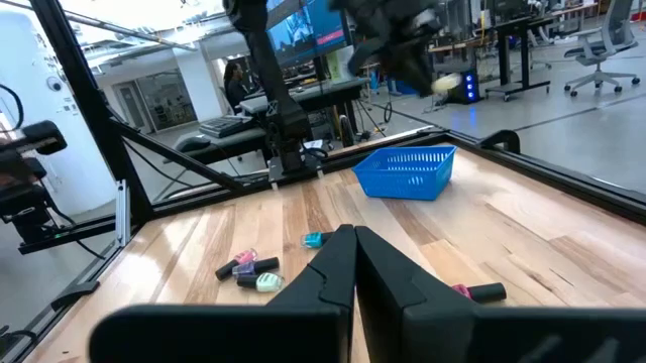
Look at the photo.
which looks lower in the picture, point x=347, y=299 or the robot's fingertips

In the picture, point x=347, y=299 appears lower than the robot's fingertips.

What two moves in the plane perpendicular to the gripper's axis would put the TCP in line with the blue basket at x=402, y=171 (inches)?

Shift 4.4 inches to the right and 4.4 inches down.

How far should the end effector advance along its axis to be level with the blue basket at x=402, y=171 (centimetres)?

39.6 centimetres forward.

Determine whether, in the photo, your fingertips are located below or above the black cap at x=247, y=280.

In the photo, the fingertips are above the black cap at x=247, y=280.

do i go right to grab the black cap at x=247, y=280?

No.

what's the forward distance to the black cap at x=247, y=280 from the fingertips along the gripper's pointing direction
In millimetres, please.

About 246 millimetres.

